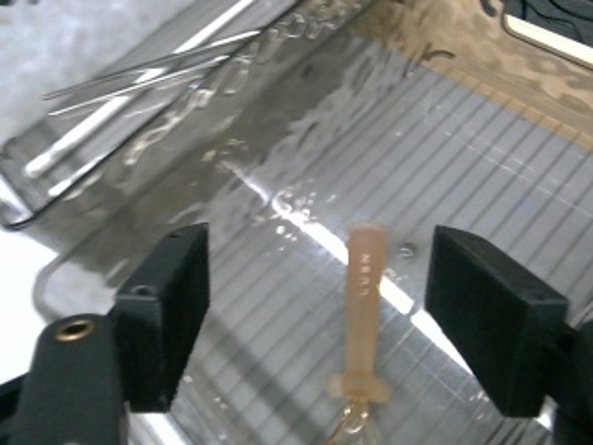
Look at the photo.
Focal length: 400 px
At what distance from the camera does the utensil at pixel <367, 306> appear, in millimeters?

186 mm

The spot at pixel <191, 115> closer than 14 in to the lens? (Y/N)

Y

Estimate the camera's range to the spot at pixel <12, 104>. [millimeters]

257 mm

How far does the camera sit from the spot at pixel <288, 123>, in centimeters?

20.1 cm

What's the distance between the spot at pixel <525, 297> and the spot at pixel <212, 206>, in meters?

0.154 m

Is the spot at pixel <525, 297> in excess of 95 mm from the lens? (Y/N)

N

